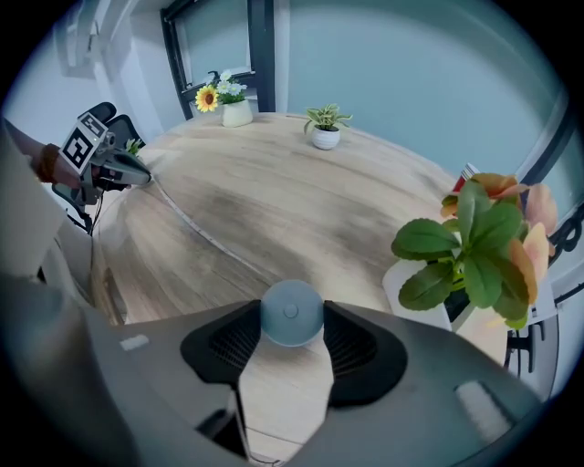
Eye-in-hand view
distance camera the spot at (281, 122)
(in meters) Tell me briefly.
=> The spot at (281, 122) lies at roughly 0.371 m from the camera.
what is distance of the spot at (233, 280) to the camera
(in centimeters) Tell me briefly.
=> The spot at (233, 280) lies at roughly 12.7 cm from the camera.
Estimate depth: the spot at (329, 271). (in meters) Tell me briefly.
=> In camera coordinates, the spot at (329, 271) has a depth of 0.134 m.
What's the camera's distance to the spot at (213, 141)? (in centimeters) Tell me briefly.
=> Relative to the camera, the spot at (213, 141) sits at a depth of 30.3 cm.
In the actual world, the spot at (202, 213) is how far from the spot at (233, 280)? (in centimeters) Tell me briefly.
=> distance from the spot at (202, 213) to the spot at (233, 280) is roughly 10.9 cm
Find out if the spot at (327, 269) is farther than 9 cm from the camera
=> Yes.
